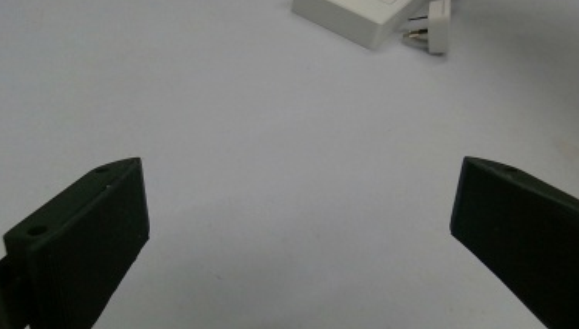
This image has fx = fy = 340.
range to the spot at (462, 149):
0.23 m.
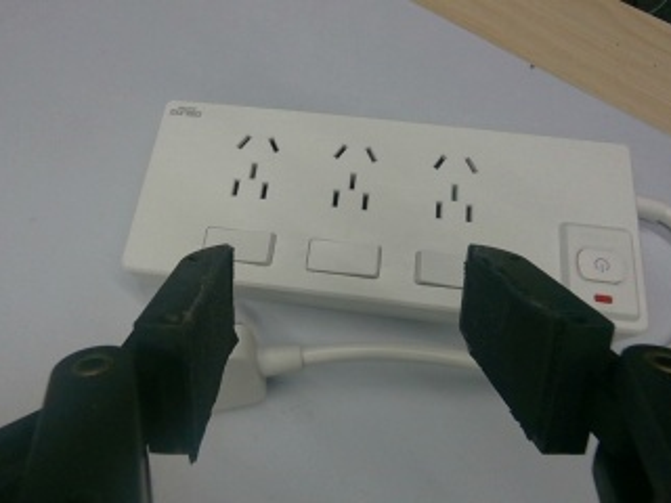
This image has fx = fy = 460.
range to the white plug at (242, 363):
0.16 m.
